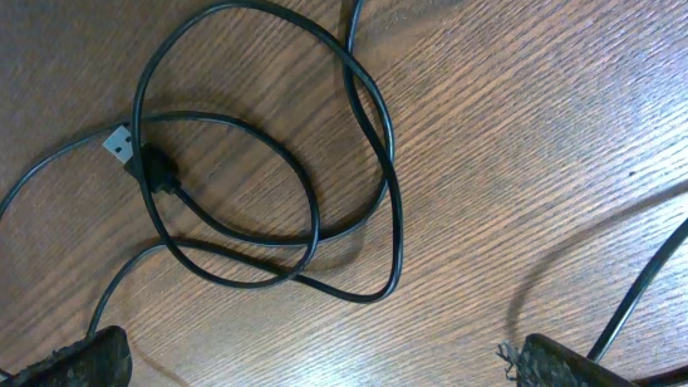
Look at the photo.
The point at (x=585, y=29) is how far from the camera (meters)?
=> 0.125m
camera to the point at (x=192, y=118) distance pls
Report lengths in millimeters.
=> 164mm
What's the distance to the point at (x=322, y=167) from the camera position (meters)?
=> 0.161m
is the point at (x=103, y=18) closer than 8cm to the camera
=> No
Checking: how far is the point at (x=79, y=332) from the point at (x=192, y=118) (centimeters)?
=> 16.3cm
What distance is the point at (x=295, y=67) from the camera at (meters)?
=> 0.150m
